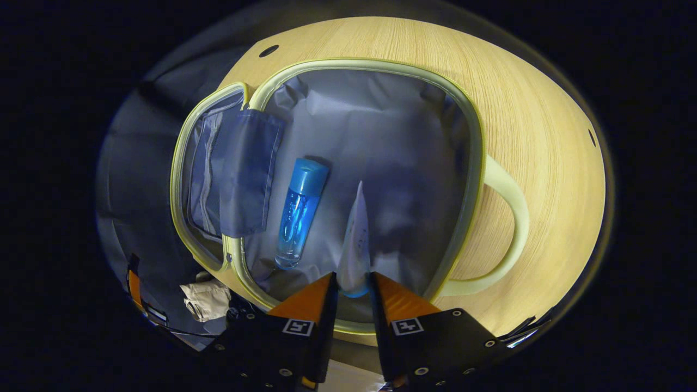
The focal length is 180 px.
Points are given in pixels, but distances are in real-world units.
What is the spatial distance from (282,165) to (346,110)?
105 millimetres

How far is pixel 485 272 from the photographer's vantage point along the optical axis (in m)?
0.163

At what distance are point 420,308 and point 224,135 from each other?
340 millimetres

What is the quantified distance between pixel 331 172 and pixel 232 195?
11.1 cm

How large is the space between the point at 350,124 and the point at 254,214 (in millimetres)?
159

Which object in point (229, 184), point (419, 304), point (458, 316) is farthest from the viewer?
point (229, 184)

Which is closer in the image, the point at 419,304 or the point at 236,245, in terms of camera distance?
the point at 419,304

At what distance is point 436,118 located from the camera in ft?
0.490

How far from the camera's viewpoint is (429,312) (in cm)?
7.3

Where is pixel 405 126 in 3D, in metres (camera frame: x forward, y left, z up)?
(0.163, -0.059, 0.088)

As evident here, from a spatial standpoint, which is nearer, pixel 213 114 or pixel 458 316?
pixel 458 316

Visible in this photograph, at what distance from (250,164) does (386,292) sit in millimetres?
185

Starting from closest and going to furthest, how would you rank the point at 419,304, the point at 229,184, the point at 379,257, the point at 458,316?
the point at 458,316 < the point at 419,304 < the point at 229,184 < the point at 379,257

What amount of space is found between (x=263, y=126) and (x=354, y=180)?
12.4 cm

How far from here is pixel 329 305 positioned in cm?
9.3

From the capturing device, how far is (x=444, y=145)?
0.153 metres

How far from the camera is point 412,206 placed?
0.169 meters

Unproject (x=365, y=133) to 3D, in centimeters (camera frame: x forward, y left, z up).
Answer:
(17.3, -1.7, 8.1)

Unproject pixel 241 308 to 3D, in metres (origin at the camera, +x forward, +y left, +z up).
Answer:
(0.520, 0.479, -0.547)

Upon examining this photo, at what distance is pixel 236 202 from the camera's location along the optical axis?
0.156m

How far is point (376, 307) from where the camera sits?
3.51 inches

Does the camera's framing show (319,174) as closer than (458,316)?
No

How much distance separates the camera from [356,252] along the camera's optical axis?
0.411ft
